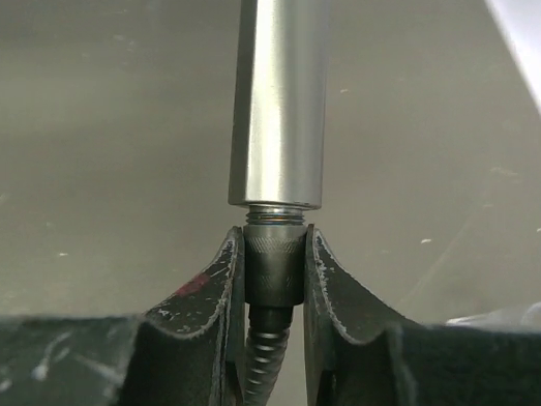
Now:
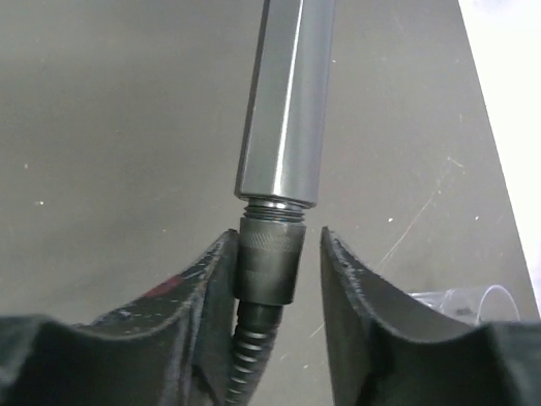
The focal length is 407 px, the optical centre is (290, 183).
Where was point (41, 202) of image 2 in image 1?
[65, 253]
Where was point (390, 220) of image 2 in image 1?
[426, 240]
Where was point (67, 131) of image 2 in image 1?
[84, 190]
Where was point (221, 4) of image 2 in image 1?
[221, 59]
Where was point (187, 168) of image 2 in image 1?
[195, 210]
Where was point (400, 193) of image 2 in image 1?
[435, 211]
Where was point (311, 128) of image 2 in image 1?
moved
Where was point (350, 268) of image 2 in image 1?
on the gripper
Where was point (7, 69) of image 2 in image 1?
[34, 146]
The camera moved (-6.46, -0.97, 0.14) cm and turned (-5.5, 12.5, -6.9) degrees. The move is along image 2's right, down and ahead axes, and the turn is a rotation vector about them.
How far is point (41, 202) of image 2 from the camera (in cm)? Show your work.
In image 1: (65, 253)
Lens distortion: small
Corrected for the turn = (65, 253) rotated by (5.5, -12.5, 6.9) degrees = (-72, 184)
Parallax in x = -72 - 41 = -113 px
Pixels from centre = -72 - 290 = -362 px
Depth = (focal length · move right - pixels from centre · move ahead) / parallax = (407 · (-6.46) - (-362) · 0.14) / (-113) = (-2629.22 - (-50.68)) / (-113) = -2578.54 / (-113) = 22.8 cm
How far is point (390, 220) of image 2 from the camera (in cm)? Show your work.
In image 1: (426, 240)
Lens distortion: small
Corrected for the turn = (426, 240) rotated by (5.5, -12.5, 6.9) degrees = (327, 209)
Parallax in x = 327 - 390 = -63 px
Pixels from centre = 327 - 290 = 37 px
Depth = (focal length · move right - pixels from centre · move ahead) / parallax = (407 · (-6.46) - 37 · 0.14) / (-63) = (-2629.22 - 5.18) / (-63) = -2634.4 / (-63) = 41.8 cm
